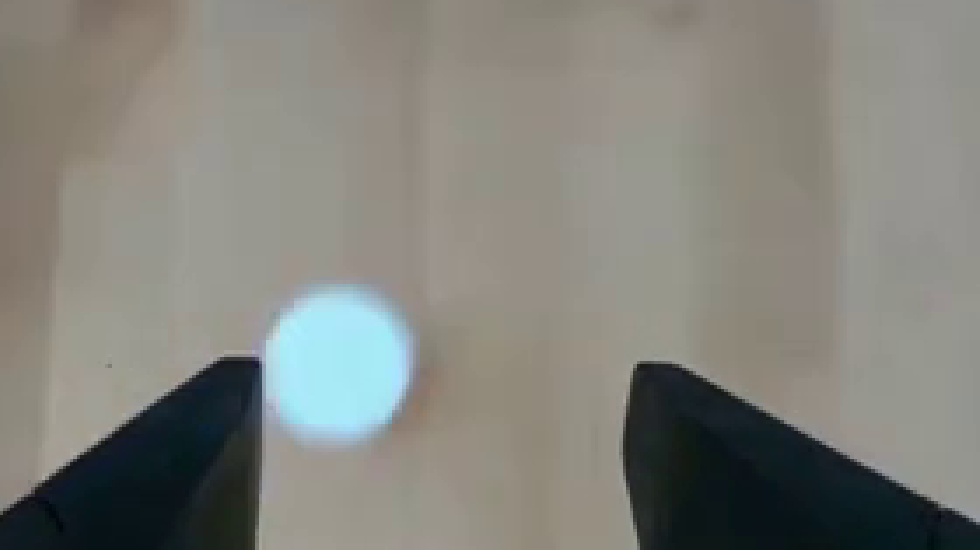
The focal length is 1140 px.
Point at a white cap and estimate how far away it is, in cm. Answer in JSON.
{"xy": [337, 362], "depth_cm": 34.0}
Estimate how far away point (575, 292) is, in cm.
39.5
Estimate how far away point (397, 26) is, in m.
0.425
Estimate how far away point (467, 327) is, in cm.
40.0
